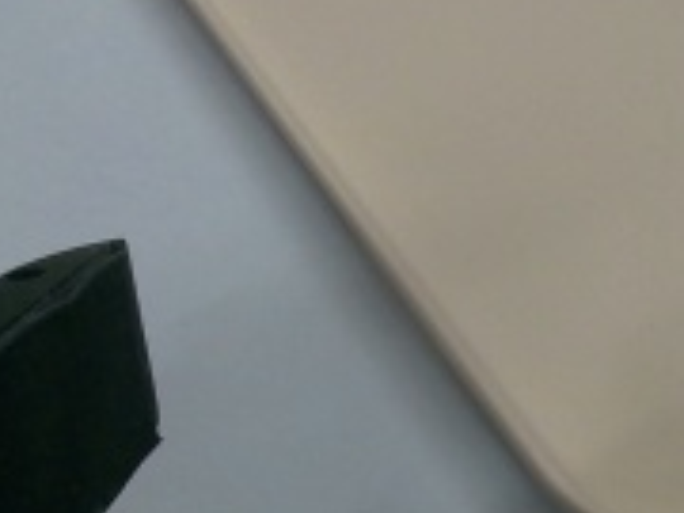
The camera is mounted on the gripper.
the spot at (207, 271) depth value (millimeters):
188
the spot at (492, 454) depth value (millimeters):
156
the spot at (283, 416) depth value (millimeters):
165
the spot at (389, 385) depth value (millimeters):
167
